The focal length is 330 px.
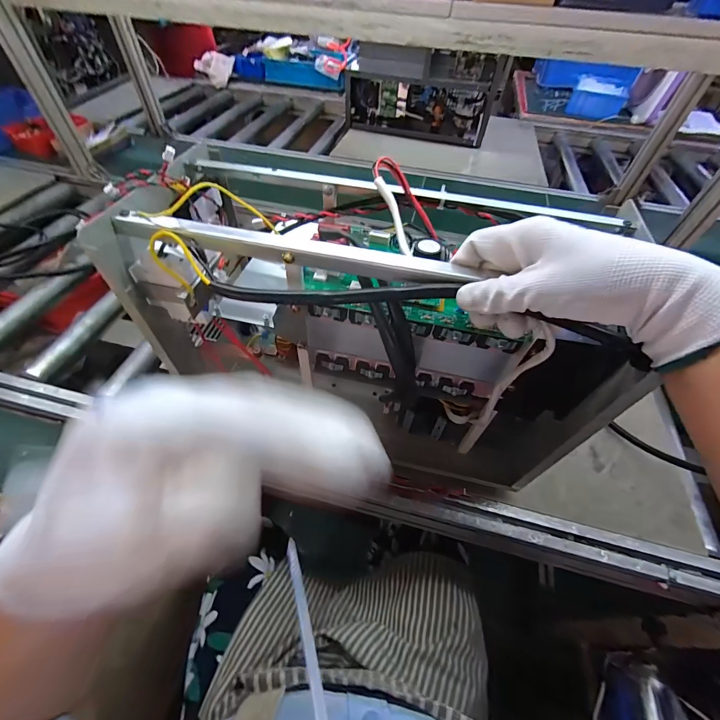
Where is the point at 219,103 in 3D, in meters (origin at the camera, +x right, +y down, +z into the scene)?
(-0.653, -1.187, 1.552)

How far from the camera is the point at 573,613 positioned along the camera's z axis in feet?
2.883

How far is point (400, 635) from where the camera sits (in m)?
0.486

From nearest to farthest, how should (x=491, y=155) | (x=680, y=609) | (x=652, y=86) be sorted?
(x=680, y=609), (x=491, y=155), (x=652, y=86)

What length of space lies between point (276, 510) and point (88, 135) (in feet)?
4.467

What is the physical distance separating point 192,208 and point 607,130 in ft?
6.079

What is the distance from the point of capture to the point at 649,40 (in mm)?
577

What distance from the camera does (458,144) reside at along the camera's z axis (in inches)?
50.93

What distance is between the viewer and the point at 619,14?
556mm

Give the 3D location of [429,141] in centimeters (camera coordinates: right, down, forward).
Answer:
(27.7, -87.0, 133.6)

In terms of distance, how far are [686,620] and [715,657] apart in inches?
8.25

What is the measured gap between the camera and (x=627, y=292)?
0.597 feet

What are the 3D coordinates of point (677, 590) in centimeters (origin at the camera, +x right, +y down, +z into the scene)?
(43.6, 31.7, 46.0)

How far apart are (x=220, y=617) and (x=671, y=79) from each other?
2.203m

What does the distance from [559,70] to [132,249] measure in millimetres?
2089

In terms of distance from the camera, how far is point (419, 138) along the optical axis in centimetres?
135.6

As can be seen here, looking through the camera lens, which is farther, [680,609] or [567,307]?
[680,609]

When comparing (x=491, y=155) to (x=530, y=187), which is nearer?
(x=530, y=187)

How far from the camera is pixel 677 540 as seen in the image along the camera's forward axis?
419mm

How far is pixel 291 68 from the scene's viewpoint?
5.416 ft

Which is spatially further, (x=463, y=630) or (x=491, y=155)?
(x=491, y=155)

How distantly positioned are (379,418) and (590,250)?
13.53 inches

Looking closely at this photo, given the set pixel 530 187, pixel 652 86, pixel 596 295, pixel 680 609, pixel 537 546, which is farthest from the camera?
pixel 652 86
